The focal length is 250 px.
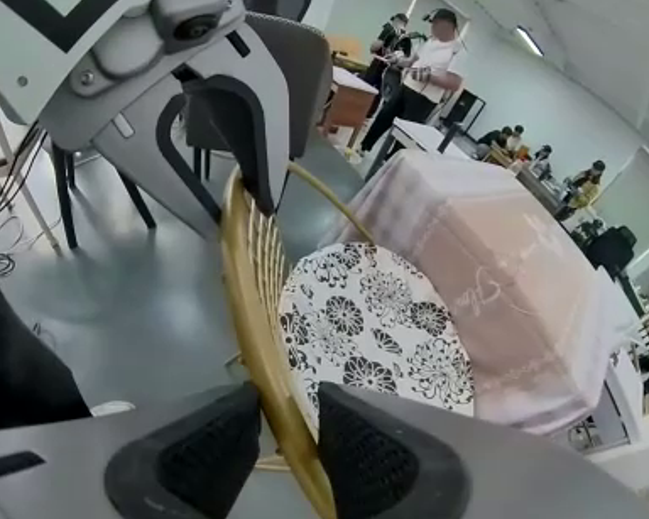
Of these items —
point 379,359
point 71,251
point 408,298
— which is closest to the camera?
point 379,359

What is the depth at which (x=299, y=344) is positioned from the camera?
0.317 meters

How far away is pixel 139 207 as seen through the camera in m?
0.798

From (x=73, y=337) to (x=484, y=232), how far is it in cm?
112.4

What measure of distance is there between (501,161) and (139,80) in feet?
17.334

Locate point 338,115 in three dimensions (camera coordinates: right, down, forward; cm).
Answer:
(14.3, -119.2, 196.5)

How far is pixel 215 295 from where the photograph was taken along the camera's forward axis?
2.786ft

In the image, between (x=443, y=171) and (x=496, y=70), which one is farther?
(x=496, y=70)

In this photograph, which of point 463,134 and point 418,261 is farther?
point 463,134

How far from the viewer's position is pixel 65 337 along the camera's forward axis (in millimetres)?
544

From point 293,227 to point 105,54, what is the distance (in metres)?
1.168

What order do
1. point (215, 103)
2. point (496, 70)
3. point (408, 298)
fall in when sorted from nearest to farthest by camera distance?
point (215, 103) < point (408, 298) < point (496, 70)

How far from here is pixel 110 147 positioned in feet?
0.273

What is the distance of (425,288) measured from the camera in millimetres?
509

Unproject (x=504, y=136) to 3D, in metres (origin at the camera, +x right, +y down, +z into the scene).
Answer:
(3.353, -2.217, 4.004)

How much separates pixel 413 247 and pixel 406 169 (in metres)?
0.167

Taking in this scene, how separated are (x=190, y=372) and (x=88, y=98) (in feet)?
2.611

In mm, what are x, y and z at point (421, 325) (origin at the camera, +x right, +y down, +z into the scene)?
(186, 124, 471)

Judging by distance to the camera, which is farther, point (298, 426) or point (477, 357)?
point (477, 357)

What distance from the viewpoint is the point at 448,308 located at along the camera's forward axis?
1.617 ft

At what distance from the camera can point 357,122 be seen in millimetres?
2087

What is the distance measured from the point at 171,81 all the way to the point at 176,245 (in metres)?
0.963

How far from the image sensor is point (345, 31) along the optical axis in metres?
3.221
